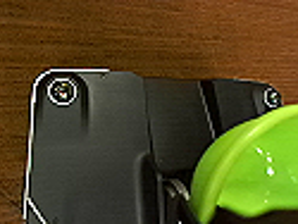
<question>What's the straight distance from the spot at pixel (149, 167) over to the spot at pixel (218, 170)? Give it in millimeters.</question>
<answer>314</answer>
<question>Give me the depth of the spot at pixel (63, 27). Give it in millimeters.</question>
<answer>743</answer>
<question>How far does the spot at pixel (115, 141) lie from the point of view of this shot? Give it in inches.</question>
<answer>17.3</answer>
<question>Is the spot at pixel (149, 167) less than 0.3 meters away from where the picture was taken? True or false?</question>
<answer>False.</answer>
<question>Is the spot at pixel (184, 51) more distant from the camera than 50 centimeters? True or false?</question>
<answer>True.</answer>
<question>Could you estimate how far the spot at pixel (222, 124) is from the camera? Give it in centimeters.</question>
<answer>54.2</answer>
